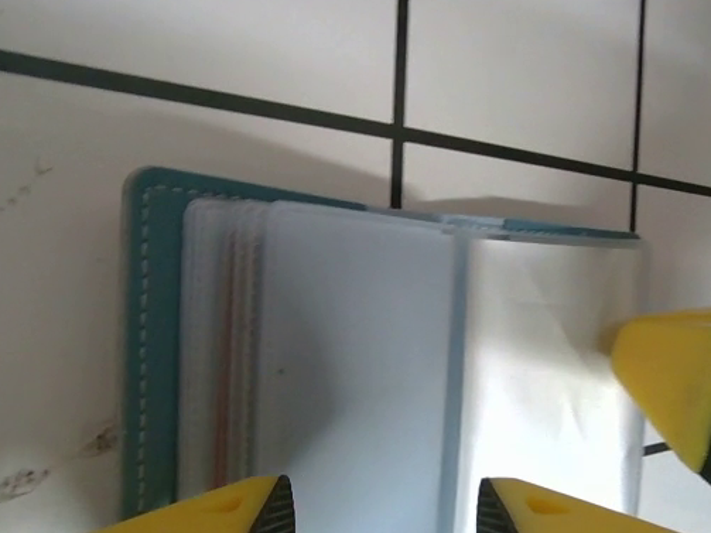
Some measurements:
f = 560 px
<question>how far is pixel 385,352 from pixel 259,127 in real life
In inches, please.</question>
<answer>2.3</answer>
<question>please estimate depth for pixel 291,515
In inches, please.</question>
<answer>3.8</answer>
<question>Is pixel 546,23 out past 13 inches from the camera? True or false?</question>
<answer>False.</answer>
<question>Depth of pixel 690,270 from the viewer in inches?</question>
<answer>8.4</answer>
<question>How far is pixel 546,23 located from pixel 291,515 in inches?</question>
<answer>6.2</answer>
<question>What's the z-distance of pixel 385,352 from the camera in inches?</question>
<answer>4.6</answer>
